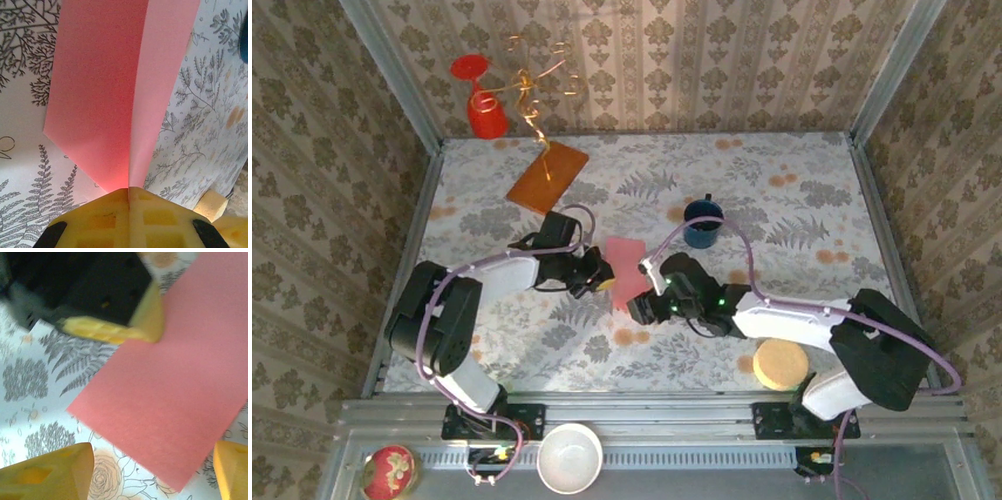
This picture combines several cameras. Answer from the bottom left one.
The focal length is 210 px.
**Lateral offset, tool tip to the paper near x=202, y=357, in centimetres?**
3.8 centimetres right to line up with the paper near x=202, y=357.

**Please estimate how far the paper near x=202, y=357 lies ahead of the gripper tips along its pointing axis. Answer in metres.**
Around 0.077 metres to go.

